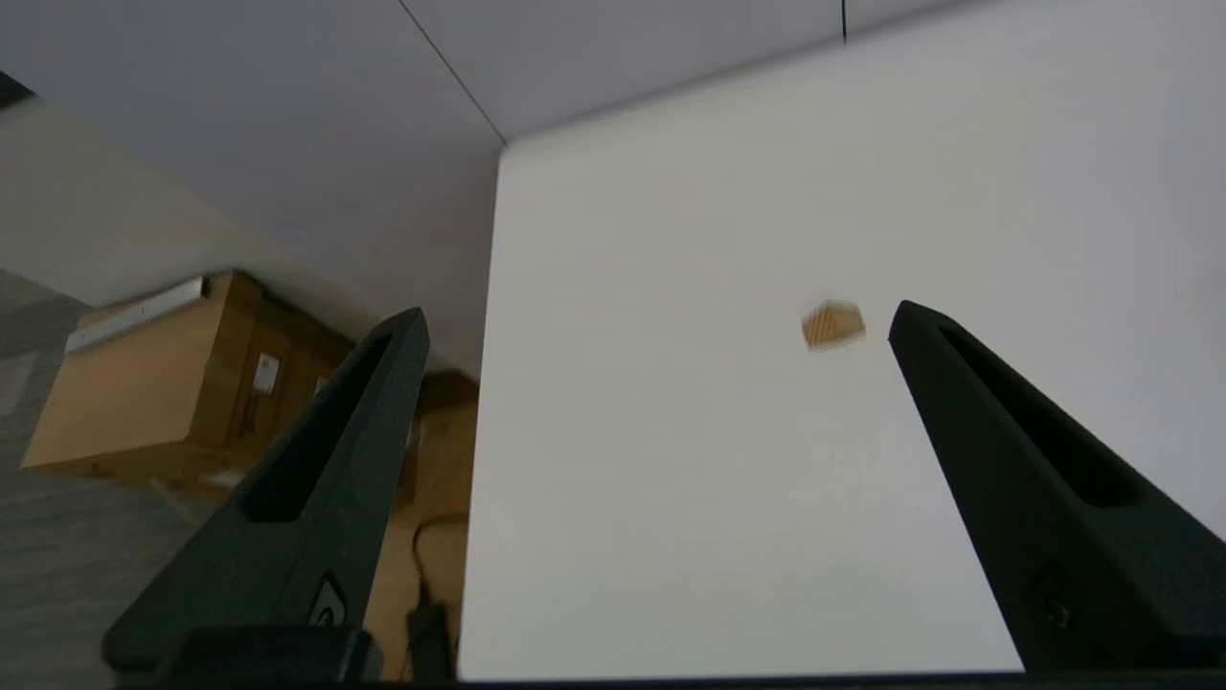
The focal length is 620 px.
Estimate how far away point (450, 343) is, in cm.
126.5
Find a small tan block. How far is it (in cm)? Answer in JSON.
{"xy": [831, 324], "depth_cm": 50.2}
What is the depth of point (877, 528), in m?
0.45
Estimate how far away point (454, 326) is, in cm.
120.1
